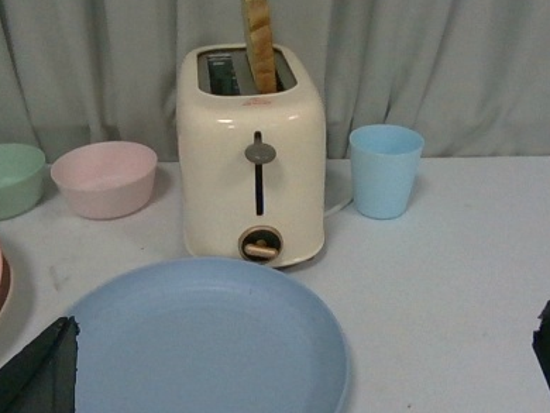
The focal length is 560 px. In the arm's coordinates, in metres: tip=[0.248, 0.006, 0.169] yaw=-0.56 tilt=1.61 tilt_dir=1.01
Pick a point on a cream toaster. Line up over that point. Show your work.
Cream toaster: at (253, 145)
Going straight down, the gripper lands: below the image
Gap right in the image: about -0.003 m
Gap up in the image: about 0.334 m
Image right, in the arm's axes = (cos(yaw), sin(yaw)) = (cos(-0.56), sin(-0.56)) = (0.847, -0.531)
Image up, in the arm's axes = (-sin(yaw), cos(yaw)) = (0.531, 0.847)
Move = gap right * image right + gap up * image up = -0.003 * (0.847, -0.531) + 0.334 * (0.531, 0.847) = (0.175, 0.284) m
Target = tip + move = (0.248, 0.006) + (0.175, 0.284) = (0.423, 0.290) m
Distance to move = sqrt(0.175^2 + 0.284^2) = 0.334 m
Lined up before the move (within 0.02 m)? 0.334 >= 0.02, so no
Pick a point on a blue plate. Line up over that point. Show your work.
Blue plate: at (212, 381)
Going straight down, the gripper lands: below the image
Gap right in the image: about -0.036 m
Gap up in the image: about 0.222 m
Image right, in the arm's axes = (cos(yaw), sin(yaw)) = (cos(-0.56), sin(-0.56)) = (0.847, -0.531)
Image up, in the arm's axes = (-sin(yaw), cos(yaw)) = (0.531, 0.847)
Move = gap right * image right + gap up * image up = -0.036 * (0.847, -0.531) + 0.222 * (0.531, 0.847) = (0.087, 0.207) m
Target = tip + move = (0.248, 0.006) + (0.087, 0.207) = (0.335, 0.213) m
Distance to move = sqrt(0.087^2 + 0.207^2) = 0.225 m
Lined up before the move (within 0.02 m)? 0.225 >= 0.02, so no
